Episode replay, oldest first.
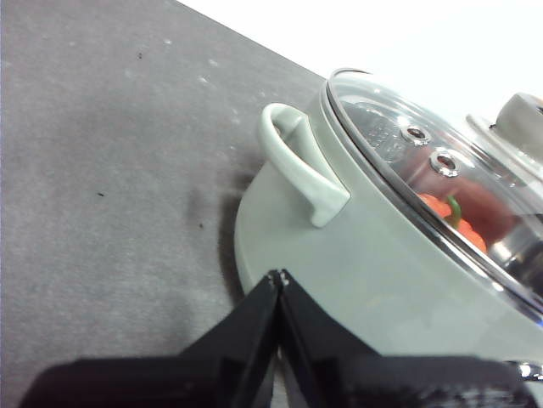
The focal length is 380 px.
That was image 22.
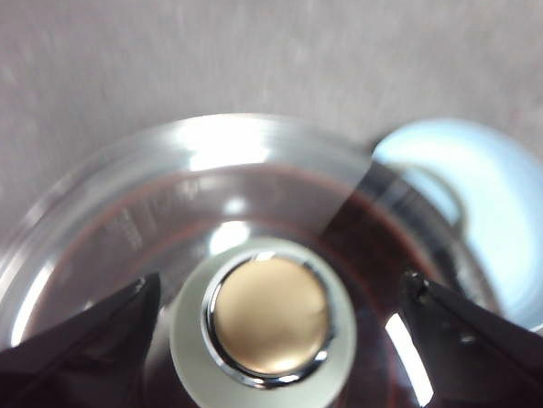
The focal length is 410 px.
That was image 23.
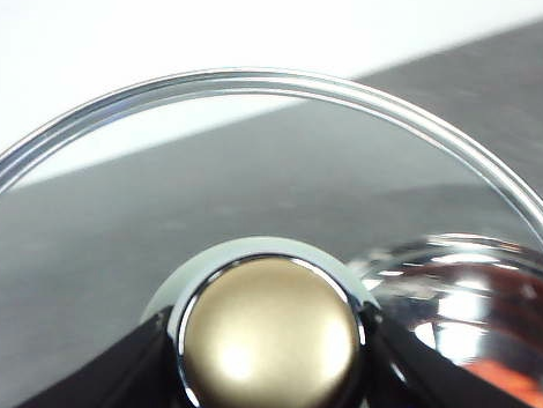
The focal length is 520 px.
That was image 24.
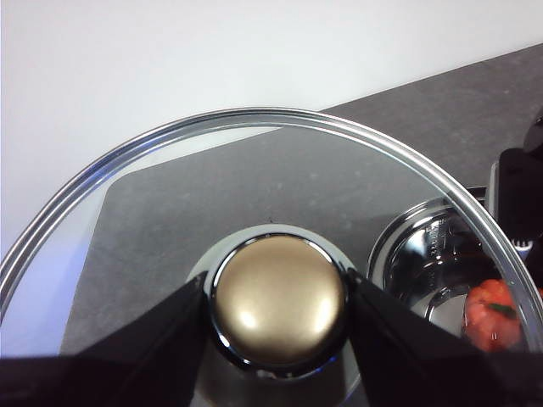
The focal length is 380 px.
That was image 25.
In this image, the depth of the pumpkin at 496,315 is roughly 33.4 cm.
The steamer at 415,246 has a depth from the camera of 39.7 cm.
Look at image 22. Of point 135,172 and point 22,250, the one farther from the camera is point 135,172.
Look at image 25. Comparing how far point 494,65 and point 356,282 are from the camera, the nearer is point 356,282.
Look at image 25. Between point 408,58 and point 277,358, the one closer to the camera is point 277,358.
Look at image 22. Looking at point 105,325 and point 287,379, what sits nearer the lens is point 287,379.
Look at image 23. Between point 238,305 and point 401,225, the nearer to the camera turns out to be point 238,305.
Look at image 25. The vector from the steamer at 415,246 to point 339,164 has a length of 34.6 cm.
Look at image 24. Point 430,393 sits 8.6 cm from the camera.
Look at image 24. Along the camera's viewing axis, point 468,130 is 72.1 cm out.
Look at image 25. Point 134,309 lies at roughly 59.7 cm from the camera.
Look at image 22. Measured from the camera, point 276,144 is 18.2 cm away.
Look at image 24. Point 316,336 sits 10.3 cm from the camera.
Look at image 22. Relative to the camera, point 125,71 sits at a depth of 40.6 cm.
